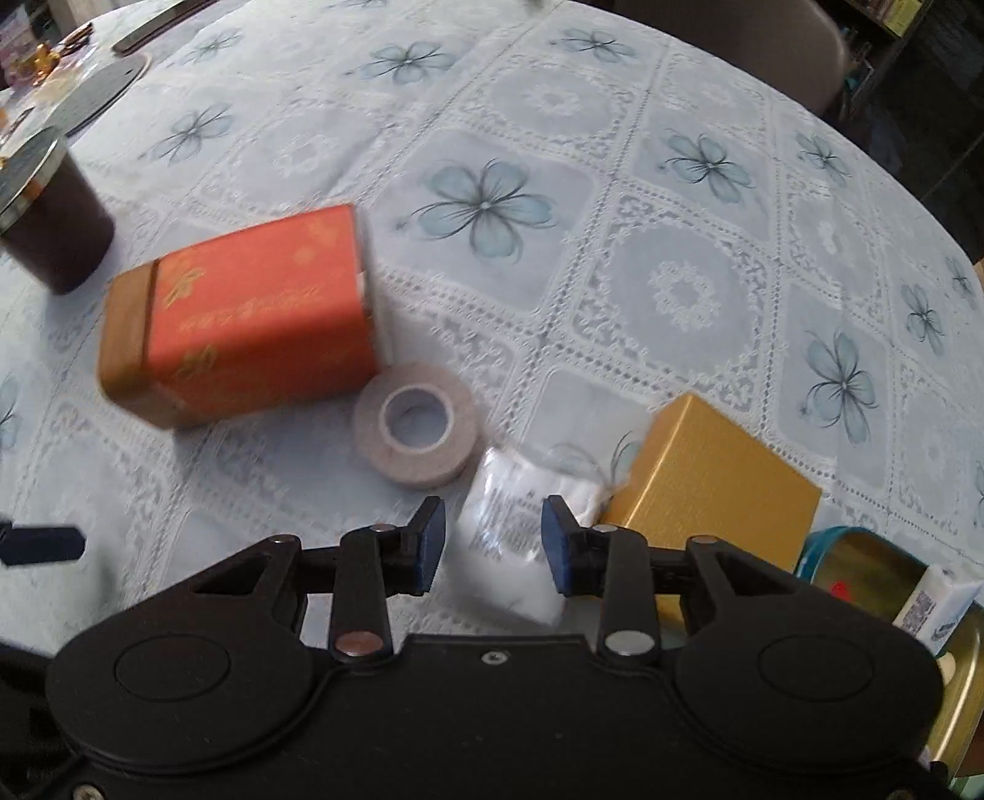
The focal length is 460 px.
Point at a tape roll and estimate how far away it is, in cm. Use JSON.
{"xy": [404, 387], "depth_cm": 18.4}
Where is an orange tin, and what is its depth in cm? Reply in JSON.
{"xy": [257, 317], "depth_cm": 14.6}
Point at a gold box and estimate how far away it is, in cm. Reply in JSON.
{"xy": [702, 476], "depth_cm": 17.1}
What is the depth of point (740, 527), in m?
0.166
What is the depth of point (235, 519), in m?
0.182
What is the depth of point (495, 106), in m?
0.284
